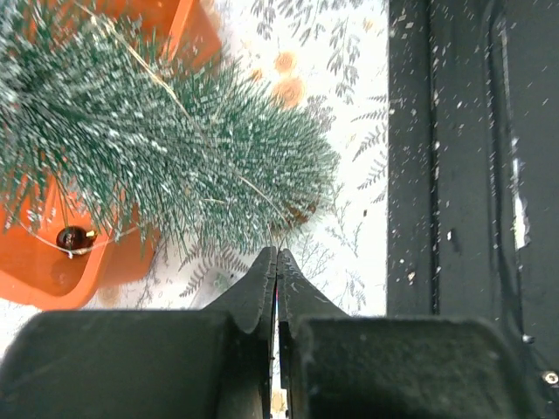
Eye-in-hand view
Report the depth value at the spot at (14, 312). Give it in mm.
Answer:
I'd say 485 millimetres.
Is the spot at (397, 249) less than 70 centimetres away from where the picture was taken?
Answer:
yep
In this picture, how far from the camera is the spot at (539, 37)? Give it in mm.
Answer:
I'd estimate 297 millimetres.
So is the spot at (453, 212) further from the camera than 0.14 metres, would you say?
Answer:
yep
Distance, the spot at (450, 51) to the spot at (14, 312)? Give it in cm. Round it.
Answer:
Looks like 64 centimetres.
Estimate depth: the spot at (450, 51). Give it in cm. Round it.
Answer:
The depth is 33 centimetres.
